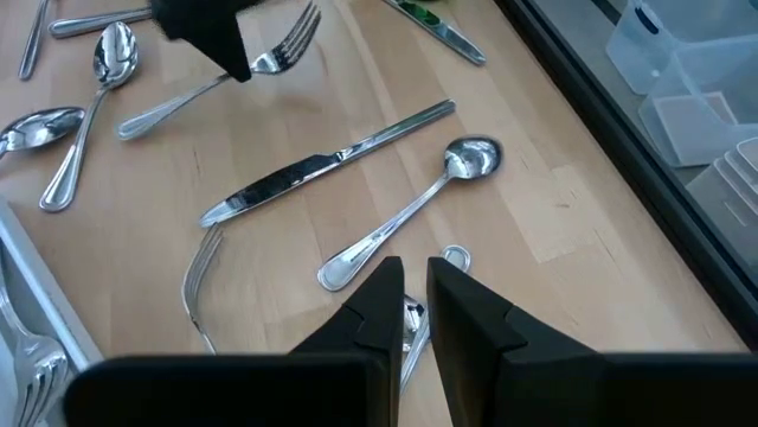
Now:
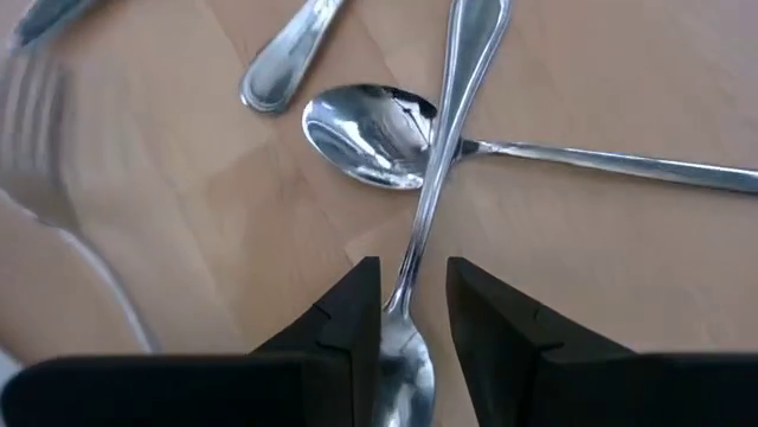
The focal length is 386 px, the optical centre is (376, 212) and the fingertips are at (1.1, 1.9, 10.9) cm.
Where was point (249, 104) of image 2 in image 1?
[320, 283]
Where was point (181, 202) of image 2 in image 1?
[265, 328]
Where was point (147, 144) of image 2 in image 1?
[256, 290]
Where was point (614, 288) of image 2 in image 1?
out of view
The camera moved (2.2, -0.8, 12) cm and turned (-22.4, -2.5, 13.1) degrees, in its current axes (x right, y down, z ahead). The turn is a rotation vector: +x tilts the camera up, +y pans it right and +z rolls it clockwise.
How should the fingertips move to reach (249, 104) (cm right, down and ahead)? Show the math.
Same point in image 1: (320, 283)
Lens distortion: small
Without the rotation = (320, 283) rotated by (22.4, 2.5, -13.1) degrees = (337, 140)
Disparity in x = 337 - 249 = 88 px
Pixels from centre = 337 - 376 = -39 px
Depth = (focal length · move right - pixels from centre · move ahead) / disparity = (386 · 2.2 - (-39) · 12) / 88 = (849.2 - (-468)) / 88 = 1317.2 / 88 = 15.0 cm
Right of the camera = (x - centre x) · depth / focal length = (249 - 376) · 15.0 / 386 = -4.9 cm
Down from the camera = (y - centre y) · depth / focal length = (104 - 212) · 15.0 / 386 = -4.2 cm
From the fingertips = (right, down, depth) - fingertips = (-4.9, -4.2, 15.0) - (1.1, 1.9, 10.9) = (-6.0, -6.1, 4.1) cm
Between the fingers? no
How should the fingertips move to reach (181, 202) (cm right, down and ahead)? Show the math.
Same point in image 1: (265, 328)
Lens distortion: small
Without the rotation = (265, 328) rotated by (22.4, 2.5, -13.1) degrees = (299, 193)
Disparity in x = 299 - 181 = 118 px
Pixels from centre = 299 - 376 = -77 px
Depth = (focal length · move right - pixels from centre · move ahead) / disparity = (386 · 2.2 - (-77) · 12) / 118 = (849.2 - (-924)) / 118 = 1773.2 / 118 = 15.0 cm
Right of the camera = (x - centre x) · depth / focal length = (181 - 376) · 15.0 / 386 = -7.6 cm
Down from the camera = (y - centre y) · depth / focal length = (202 - 212) · 15.0 / 386 = -0.4 cm
From the fingertips = (right, down, depth) - fingertips = (-7.6, -0.4, 15.0) - (1.1, 1.9, 10.9) = (-8.7, -2.3, 4.1) cm
Between the fingers? no
